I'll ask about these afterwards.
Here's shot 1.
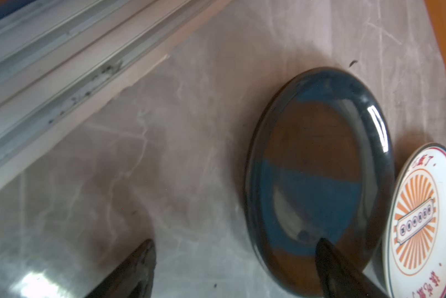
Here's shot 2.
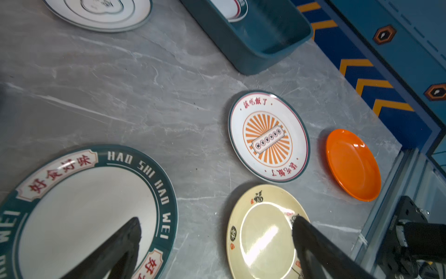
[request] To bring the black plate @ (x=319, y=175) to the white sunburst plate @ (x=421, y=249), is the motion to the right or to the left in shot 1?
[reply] Right
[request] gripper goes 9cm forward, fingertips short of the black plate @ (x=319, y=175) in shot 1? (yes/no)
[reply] No
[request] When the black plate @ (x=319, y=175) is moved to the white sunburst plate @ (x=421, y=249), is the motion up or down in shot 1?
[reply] Down
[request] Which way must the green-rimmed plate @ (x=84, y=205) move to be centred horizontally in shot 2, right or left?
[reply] Right
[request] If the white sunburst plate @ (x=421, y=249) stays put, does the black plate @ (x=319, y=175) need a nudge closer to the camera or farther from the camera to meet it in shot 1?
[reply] Farther
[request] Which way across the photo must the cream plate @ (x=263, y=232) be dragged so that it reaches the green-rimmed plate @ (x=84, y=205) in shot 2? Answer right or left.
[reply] Left
